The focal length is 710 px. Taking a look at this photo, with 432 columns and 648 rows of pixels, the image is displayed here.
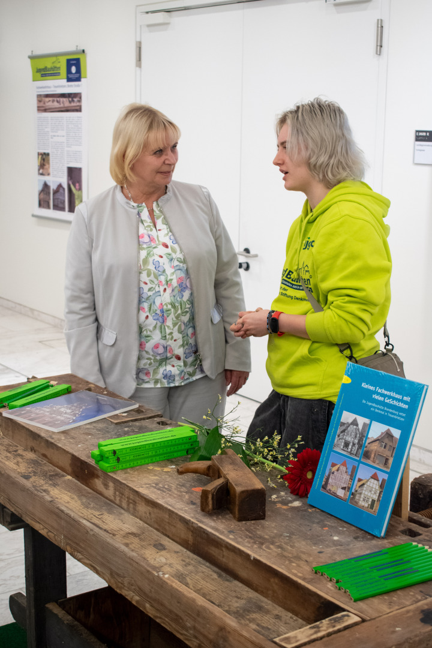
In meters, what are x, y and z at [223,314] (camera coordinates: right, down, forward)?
(0.03, -0.03, 2.45)

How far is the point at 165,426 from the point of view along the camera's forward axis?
6.00 feet

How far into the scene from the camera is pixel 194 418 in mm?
2359

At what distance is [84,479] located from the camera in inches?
63.7

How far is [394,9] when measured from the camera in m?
3.43

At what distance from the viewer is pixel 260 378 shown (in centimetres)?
446

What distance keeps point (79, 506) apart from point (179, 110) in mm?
3727

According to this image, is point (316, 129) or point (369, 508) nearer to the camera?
point (369, 508)

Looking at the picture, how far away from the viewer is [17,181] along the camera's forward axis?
275 inches

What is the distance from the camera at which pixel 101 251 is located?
7.28 feet

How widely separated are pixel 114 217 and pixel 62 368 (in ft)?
10.4

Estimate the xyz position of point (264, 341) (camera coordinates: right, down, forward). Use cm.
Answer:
(30, 11, 440)

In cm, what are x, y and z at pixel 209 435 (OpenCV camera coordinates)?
(-2, 26, 161)

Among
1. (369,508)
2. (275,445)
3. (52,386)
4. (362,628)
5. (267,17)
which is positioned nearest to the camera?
(362,628)

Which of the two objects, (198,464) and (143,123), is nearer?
(198,464)

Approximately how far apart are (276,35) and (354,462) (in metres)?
3.26

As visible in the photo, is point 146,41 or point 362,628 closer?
point 362,628

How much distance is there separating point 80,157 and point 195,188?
3883mm

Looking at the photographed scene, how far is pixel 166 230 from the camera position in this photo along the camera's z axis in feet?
7.52

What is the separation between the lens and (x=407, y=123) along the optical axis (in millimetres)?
3463

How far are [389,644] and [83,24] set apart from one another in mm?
5795

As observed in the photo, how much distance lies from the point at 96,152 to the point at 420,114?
3.18m

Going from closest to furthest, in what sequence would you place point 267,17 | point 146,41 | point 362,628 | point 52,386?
point 362,628 < point 52,386 < point 267,17 < point 146,41
